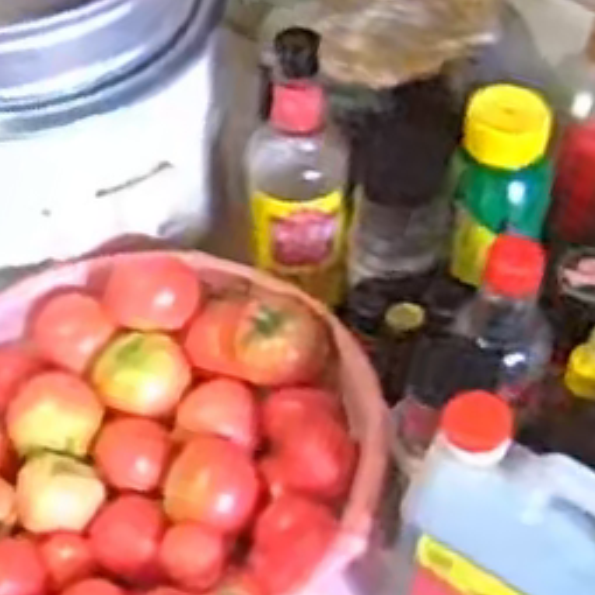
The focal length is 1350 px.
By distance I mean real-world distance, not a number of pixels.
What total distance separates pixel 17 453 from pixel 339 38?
39.2 centimetres

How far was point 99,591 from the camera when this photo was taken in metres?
0.83

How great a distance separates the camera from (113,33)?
3.211ft

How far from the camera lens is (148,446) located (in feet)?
3.06

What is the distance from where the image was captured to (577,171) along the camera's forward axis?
96.9 centimetres

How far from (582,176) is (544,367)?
0.460ft

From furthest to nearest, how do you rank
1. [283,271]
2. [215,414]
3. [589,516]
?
1. [283,271]
2. [215,414]
3. [589,516]

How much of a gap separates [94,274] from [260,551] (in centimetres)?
24.7

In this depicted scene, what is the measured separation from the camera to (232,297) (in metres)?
0.97

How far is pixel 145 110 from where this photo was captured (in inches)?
39.41

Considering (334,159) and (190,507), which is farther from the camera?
(334,159)

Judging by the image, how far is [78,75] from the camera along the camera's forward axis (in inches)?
38.78

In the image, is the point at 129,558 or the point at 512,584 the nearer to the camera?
the point at 512,584

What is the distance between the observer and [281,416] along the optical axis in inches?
37.06

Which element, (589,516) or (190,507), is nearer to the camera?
(589,516)

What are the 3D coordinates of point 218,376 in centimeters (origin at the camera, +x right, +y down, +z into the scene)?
(-5.5, 5.5, 93.5)

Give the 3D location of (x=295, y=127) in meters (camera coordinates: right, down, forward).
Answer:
(-0.002, -0.115, 0.933)

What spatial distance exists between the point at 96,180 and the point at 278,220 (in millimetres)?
135

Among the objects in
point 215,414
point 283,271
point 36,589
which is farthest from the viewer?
point 283,271

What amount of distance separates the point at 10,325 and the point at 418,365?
301mm

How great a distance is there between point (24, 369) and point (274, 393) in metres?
0.18

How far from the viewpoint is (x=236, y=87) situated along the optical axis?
1116mm

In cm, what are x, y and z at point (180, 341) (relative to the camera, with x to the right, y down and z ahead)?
(-8.3, 3.1, 95.7)
